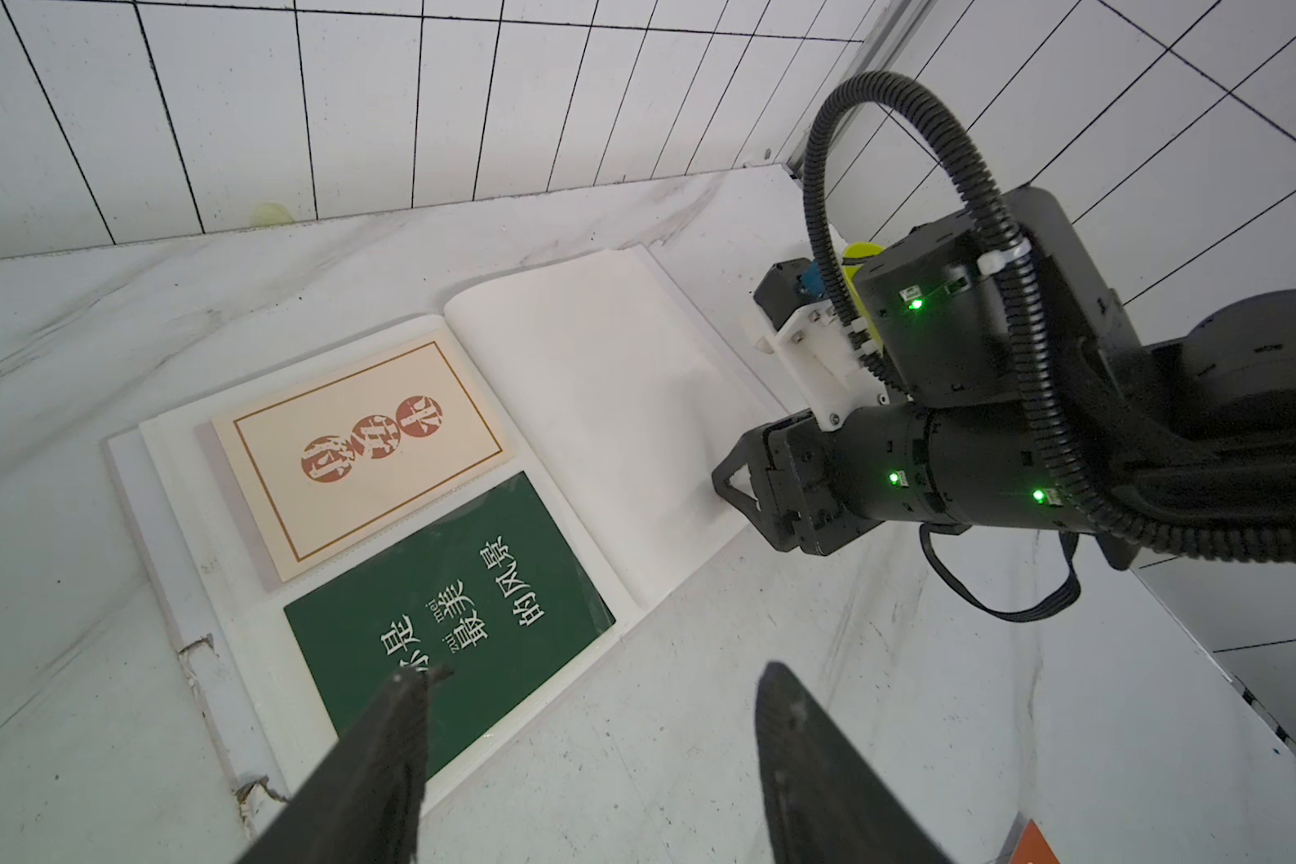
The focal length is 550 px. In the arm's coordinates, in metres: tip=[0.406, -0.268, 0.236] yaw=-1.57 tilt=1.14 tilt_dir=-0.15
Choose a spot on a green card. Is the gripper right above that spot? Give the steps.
Green card: pixel (481, 600)
Where the gripper would land: (434, 772)
Offset right in the picture ≈ 0.014 m
Offset up in the picture ≈ 0.072 m
Picture right, in the arm's axes = (cos(yaw), sin(yaw)) = (cos(-1.57), sin(-1.57)) = (0.001, -1.000)
Picture up, in the arm's axes = (-sin(yaw), cos(yaw)) = (1.000, 0.001)
Move = offset right · picture right + offset up · picture up = 0.014 · (0.001, -1.000) + 0.072 · (1.000, 0.001) = (0.072, -0.014) m
Goal = tip + move = (0.406, -0.268) + (0.072, -0.014) = (0.478, -0.282) m
Distance to move = √(0.072² + (-0.014)²) = 0.073 m
Lined up (within 0.02 m)? 0.073 ≥ 0.02, so no
